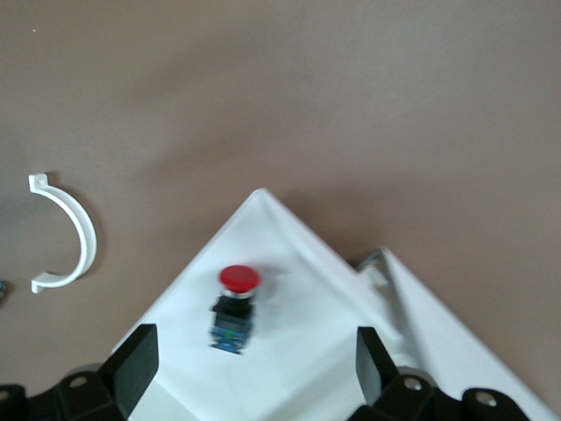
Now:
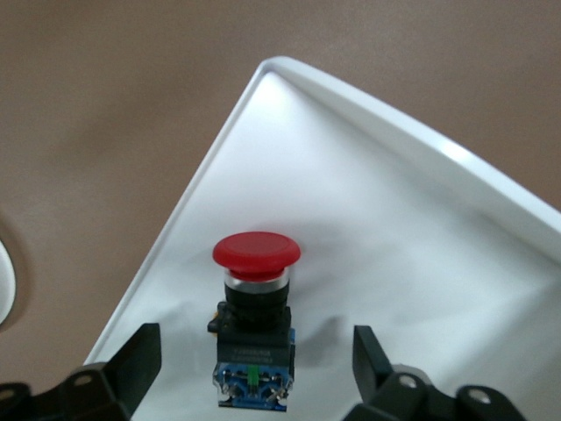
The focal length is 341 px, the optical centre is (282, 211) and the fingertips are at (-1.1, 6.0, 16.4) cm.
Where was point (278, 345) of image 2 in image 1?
[243, 323]
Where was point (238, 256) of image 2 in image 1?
[229, 280]
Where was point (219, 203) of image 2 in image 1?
[224, 251]
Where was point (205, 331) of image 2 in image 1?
[208, 310]
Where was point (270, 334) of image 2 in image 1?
[240, 317]
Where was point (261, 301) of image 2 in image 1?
[237, 302]
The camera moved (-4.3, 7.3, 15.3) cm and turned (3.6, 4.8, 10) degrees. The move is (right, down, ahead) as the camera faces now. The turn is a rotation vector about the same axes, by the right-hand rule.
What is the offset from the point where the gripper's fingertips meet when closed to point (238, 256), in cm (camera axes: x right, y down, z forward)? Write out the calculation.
Match in image 1: (229, 280)
Lens distortion: small
With the camera's turn undone = (229, 280) rotated by (-3.6, -4.8, -10) degrees = (214, 315)
Disparity in y = 315 - 256 = 59 px
Pixels from centre = 315 - 211 = 104 px
Depth = (focal length × move down - pixels from centre × move ahead) / disparity = (341 × 7.3 - 104 × 15.3) / 59 = (2489.3 - 1591.2) / 59 = 898.1 / 59 = 15.2 cm
Right of the camera = (x - centre x) × depth / focal length = (238 - 282) × 15.2 / 341 = -2.0 cm
Down from the camera = (y - centre y) × depth / focal length = (256 - 211) × 15.2 / 341 = 2.0 cm
Offset = (right, down, depth) - fingertips = (-2.0, 2.0, 15.2) - (-1.1, 6.0, 16.4) = (-0.9, -4.0, -1.2) cm
Between the fingers? no
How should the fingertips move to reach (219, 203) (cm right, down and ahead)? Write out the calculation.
Match in image 1: (224, 251)
Lens distortion: small
With the camera's turn undone = (224, 251) rotated by (-3.6, -4.8, -10) degrees = (203, 286)
Disparity in y = 286 - 203 = 83 px
Pixels from centre = 286 - 211 = 75 px
Depth = (focal length × move down - pixels from centre × move ahead) / disparity = (341 × 7.3 - 75 × 15.3) / 83 = (2489.3 - 1147.5) / 83 = 1341.8 / 83 = 16.2 cm
Right of the camera = (x - centre x) × depth / focal length = (219 - 282) × 16.2 / 341 = -3.0 cm
Down from the camera = (y - centre y) × depth / focal length = (203 - 211) × 16.2 / 341 = -0.4 cm
Offset = (right, down, depth) - fingertips = (-3.0, -0.4, 16.2) - (-1.1, 6.0, 16.4) = (-1.9, -6.4, -0.2) cm
Between the fingers? no
